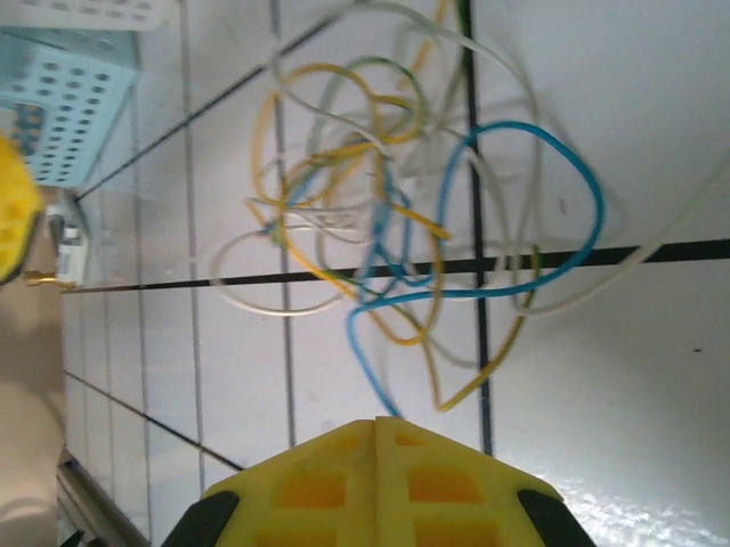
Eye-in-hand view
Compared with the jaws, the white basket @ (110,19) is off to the left.
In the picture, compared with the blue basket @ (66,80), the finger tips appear lower.
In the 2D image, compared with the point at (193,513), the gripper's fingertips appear higher.
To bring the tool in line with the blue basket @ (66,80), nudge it left.
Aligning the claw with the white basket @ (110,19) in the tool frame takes 6 inches to the left and 4 inches up.
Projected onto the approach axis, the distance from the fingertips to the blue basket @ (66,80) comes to 11 inches.
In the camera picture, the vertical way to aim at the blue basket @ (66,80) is up.
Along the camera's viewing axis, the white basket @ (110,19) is 10 inches out.
